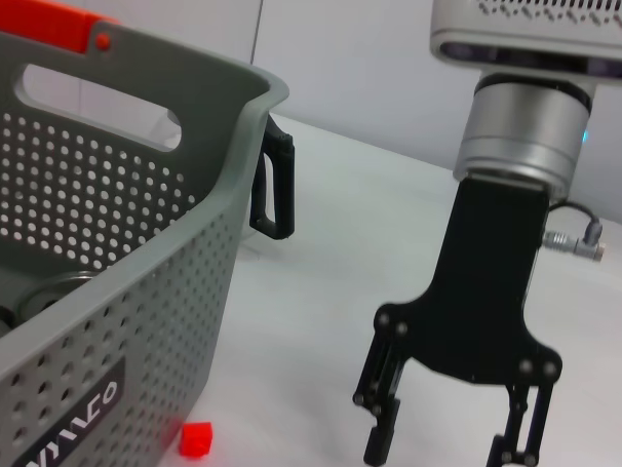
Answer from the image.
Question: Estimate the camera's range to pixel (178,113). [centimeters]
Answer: About 36.1 cm from the camera.

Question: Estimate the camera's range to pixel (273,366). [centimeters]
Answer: About 42.9 cm from the camera.

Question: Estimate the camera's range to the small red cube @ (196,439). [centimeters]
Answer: About 34.0 cm from the camera.

